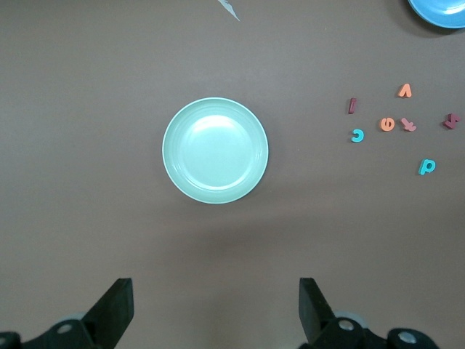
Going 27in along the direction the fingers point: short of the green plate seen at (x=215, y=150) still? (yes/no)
No
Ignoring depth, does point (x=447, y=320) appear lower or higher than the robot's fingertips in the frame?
Lower
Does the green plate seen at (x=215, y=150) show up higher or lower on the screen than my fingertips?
Higher
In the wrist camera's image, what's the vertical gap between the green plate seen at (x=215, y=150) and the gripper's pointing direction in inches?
3.2in up
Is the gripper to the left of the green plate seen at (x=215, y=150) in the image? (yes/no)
No
